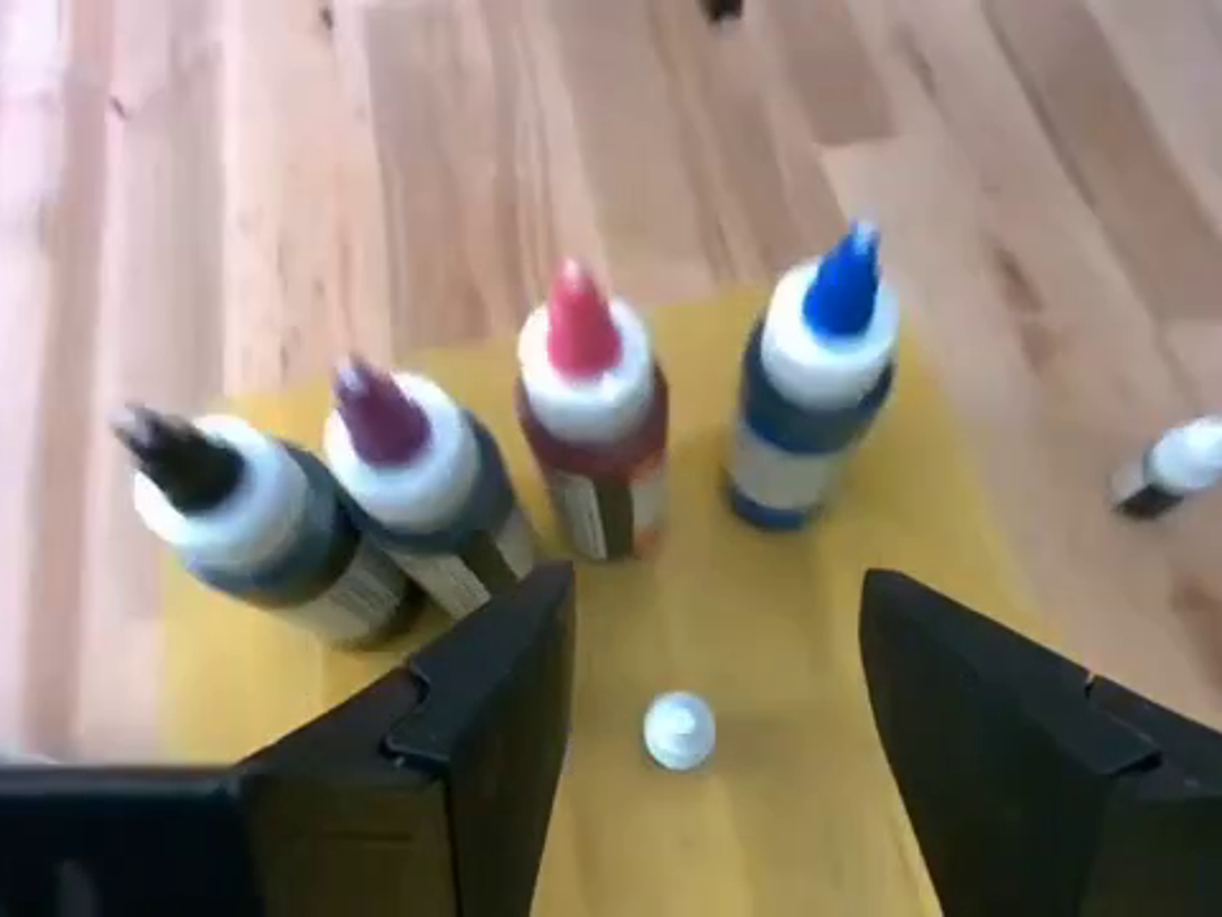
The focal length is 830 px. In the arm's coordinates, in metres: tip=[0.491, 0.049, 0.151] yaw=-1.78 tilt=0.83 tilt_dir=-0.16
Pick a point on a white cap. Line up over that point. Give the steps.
White cap: at (681, 724)
Spot straight below the gripper: (726, 757)
Error right in the image ~ -0.011 m
Error up in the image ~ 0.002 m
Image right, in the arm's axes = (cos(yaw), sin(yaw)) = (cos(-1.78), sin(-1.78)) = (-0.208, -0.978)
Image up, in the arm's axes = (-sin(yaw), cos(yaw)) = (0.978, -0.208)
Move = error right * image right + error up * image up = -0.011 * (-0.208, -0.978) + 0.002 * (0.978, -0.208) = (0.004, 0.010) m
Target = tip + move = (0.491, 0.049) + (0.004, 0.010) = (0.495, 0.059) m
Length of the move = sqrt(0.004**2 + 0.010**2) = 0.011 m
Lined up already (within 0.02 m)? 0.011 < 0.02, so yes
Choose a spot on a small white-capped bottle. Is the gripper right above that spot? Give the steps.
Small white-capped bottle: at (1195, 457)
Spot straight below the gripper: (726, 757)
Error right in the image ~ 0.129 m
Error up in the image ~ 0.070 m
Image right, in the arm's axes = (cos(yaw), sin(yaw)) = (cos(-1.78), sin(-1.78)) = (-0.208, -0.978)
Image up, in the arm's axes = (-sin(yaw), cos(yaw)) = (0.978, -0.208)
Move = error right * image right + error up * image up = 0.129 * (-0.208, -0.978) + 0.070 * (0.978, -0.208) = (0.042, -0.141) m
Target = tip + move = (0.491, 0.049) + (0.042, -0.141) = (0.533, -0.092) m
Length of the move = sqrt(0.042**2 + (-0.141)**2) = 0.147 m
Lined up (within 0.02 m)? 0.147 >= 0.02, so no
